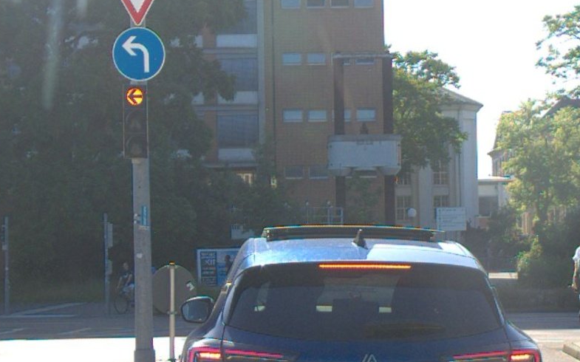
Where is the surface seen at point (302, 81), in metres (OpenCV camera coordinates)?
(0.85, -6.32, 80.04)

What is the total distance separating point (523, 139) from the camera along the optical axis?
78.7m

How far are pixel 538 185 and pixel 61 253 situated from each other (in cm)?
3054

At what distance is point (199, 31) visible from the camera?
65.6 metres

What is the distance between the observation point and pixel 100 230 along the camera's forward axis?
172 ft

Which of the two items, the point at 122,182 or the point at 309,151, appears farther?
the point at 309,151

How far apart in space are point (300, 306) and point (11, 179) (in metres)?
47.0

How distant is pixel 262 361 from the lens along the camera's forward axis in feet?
15.5

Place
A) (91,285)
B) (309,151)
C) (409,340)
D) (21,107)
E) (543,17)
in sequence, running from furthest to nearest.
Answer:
(309,151), (543,17), (91,285), (21,107), (409,340)

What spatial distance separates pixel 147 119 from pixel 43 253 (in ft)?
24.0

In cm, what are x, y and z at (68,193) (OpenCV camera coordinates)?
(-935, 50, 5110)

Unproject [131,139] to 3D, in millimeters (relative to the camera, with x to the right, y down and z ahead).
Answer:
(-7043, -1750, 53638)

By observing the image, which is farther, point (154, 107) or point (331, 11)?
point (331, 11)

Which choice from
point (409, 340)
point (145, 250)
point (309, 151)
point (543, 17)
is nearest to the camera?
point (409, 340)

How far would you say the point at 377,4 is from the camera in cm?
8029

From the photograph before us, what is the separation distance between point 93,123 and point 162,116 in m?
7.01

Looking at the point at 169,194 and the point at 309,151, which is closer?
the point at 169,194

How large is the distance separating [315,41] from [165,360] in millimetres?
66254

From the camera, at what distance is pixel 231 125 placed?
80.1m

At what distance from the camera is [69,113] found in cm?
5134

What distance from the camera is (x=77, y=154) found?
5275 centimetres

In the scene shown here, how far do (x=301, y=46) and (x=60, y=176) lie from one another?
31499 mm

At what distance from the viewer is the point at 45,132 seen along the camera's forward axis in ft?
168
